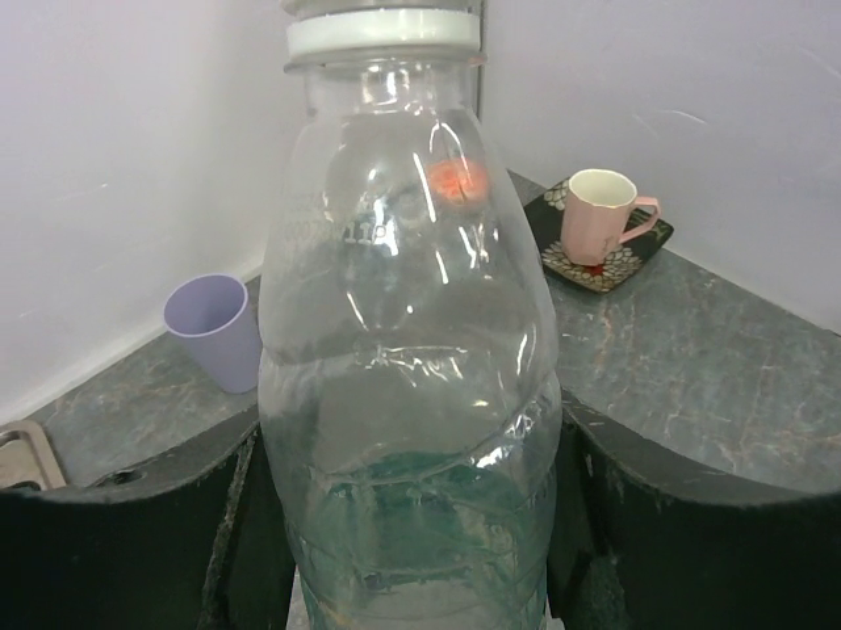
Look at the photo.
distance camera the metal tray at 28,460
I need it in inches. 22 in
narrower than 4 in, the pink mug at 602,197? No
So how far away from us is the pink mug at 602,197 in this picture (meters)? 0.67 m
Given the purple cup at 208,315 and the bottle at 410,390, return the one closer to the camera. The bottle
